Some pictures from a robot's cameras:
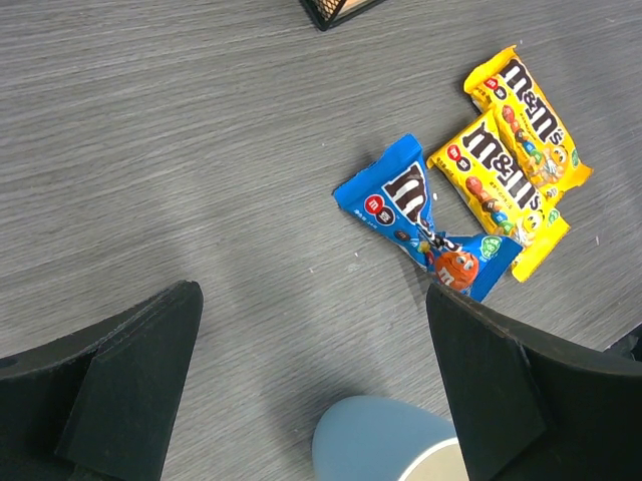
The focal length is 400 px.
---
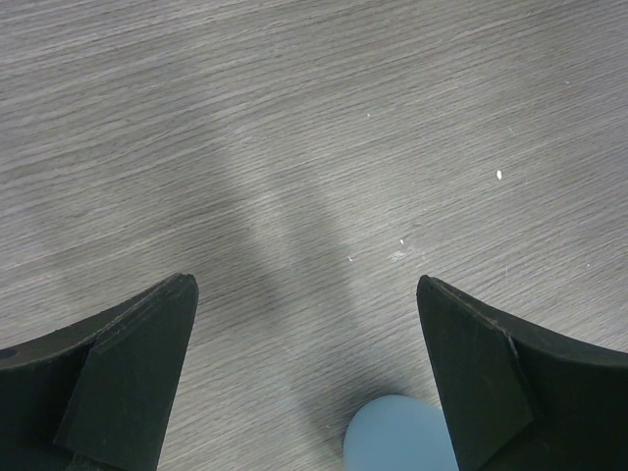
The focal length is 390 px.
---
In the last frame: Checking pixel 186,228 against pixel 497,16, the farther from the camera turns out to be pixel 497,16.
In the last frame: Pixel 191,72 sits 20.4 cm from the camera.
